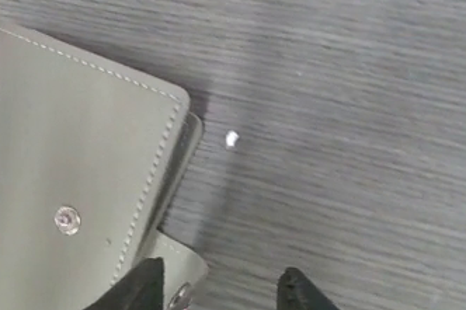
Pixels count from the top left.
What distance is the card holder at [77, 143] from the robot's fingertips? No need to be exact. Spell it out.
six centimetres

